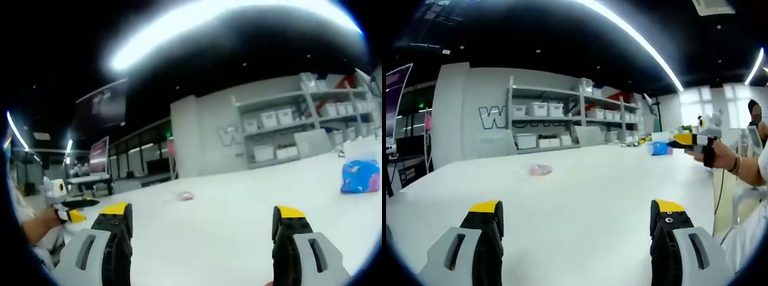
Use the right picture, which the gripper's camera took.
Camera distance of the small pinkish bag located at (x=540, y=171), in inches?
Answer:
19 in
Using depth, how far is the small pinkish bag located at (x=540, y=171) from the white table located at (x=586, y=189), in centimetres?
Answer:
23 cm
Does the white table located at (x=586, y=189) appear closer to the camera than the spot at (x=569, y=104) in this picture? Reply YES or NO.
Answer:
YES
